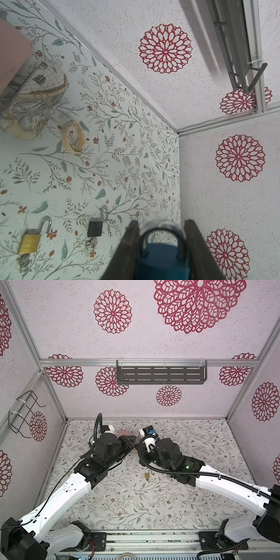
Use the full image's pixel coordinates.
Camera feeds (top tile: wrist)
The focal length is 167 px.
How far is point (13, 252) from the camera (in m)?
0.257
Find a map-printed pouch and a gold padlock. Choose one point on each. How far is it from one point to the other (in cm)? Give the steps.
Map-printed pouch: pixel (33, 106), depth ≈ 29.0 cm
Gold padlock: pixel (28, 241), depth ≈ 26.9 cm
Difference in the image plane ≈ 20.7 cm
Depth difference = 29.0 - 26.9 = 2.1 cm
Total distance = √(difference in the image plane² + depth difference²) = √(20.7² + 2.1²) = 20.8 cm
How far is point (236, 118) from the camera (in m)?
0.810
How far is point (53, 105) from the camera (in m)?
0.327
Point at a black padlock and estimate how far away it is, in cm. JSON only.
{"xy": [96, 227], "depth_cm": 37.3}
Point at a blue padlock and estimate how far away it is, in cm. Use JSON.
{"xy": [162, 260], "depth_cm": 7.5}
